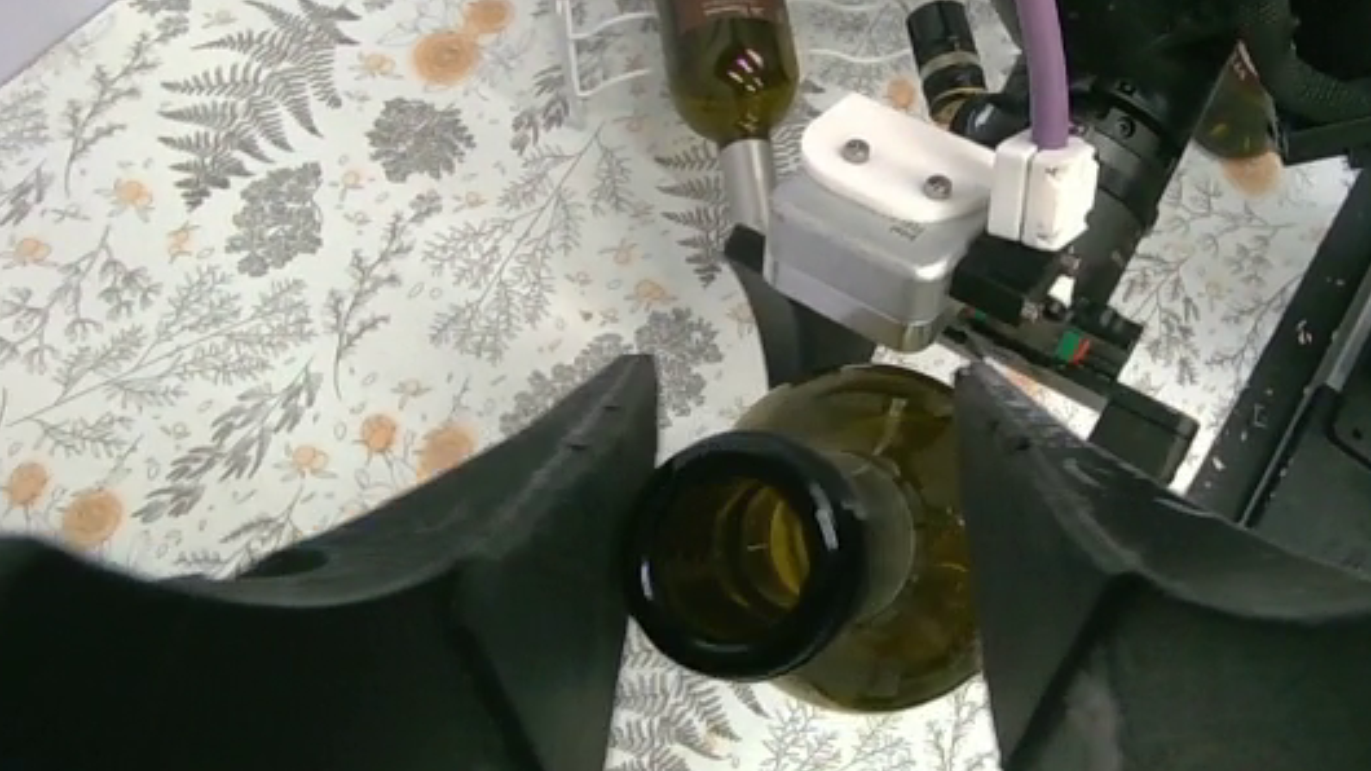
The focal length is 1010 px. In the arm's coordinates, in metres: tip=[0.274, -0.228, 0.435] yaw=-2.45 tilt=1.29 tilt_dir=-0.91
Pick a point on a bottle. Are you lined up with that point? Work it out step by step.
Bottle: pixel (795, 557)
Going straight down, the gripper lands at: (717, 613)
Gap right in the image ≈ -0.002 m
Gap up in the image ≈ -0.028 m, ignoring height (the point only appears above the landing spot because of the viewpoint)
Image right, in the arm's axes = (cos(yaw), sin(yaw)) = (cos(-2.45), sin(-2.45)) = (-0.770, -0.638)
Image up, in the arm's axes = (-sin(yaw), cos(yaw)) = (0.638, -0.770)
Move = gap right × image right + gap up × image up = -0.002 × (-0.770, -0.638) + (-0.028) × (0.638, -0.770) = (-0.016, 0.023) m
Goal = tip + move = (0.274, -0.228) + (-0.016, 0.023) = (0.258, -0.205) m
Length of the move = √((-0.016)² + 0.023²) = 0.028 m
Lined up (within 0.02 m)? 0.028 ≥ 0.02, so no
